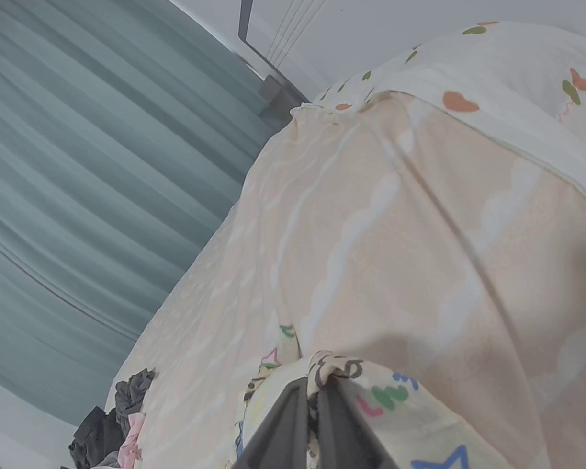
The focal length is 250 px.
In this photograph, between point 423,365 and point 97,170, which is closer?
point 423,365

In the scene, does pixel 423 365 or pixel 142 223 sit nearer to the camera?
pixel 423 365

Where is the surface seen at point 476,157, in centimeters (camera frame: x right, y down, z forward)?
(10.5, -4.6, 11.9)

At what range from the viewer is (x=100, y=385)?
54.89 inches

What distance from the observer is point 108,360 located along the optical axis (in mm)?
1379

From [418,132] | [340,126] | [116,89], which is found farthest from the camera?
[116,89]

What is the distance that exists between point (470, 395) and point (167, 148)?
4.699 feet

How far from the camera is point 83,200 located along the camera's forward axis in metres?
1.121

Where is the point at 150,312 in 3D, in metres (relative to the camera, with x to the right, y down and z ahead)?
(-0.903, 0.475, 1.399)

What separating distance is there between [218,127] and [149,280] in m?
0.960

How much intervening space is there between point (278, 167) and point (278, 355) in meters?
0.273

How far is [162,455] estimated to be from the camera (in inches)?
12.53

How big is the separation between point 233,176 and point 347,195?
127.2 centimetres

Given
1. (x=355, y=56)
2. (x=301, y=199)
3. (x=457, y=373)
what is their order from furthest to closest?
(x=355, y=56), (x=301, y=199), (x=457, y=373)

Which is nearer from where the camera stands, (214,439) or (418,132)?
(418,132)

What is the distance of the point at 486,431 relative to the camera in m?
0.069

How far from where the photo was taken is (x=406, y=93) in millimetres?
150

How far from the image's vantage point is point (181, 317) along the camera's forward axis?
2.324ft

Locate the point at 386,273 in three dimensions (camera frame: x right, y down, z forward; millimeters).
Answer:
(52, 21, 132)

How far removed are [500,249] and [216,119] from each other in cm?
138.9

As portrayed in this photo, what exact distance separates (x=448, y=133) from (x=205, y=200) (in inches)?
52.73

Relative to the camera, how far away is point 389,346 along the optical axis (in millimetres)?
119

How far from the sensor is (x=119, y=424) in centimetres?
50.4
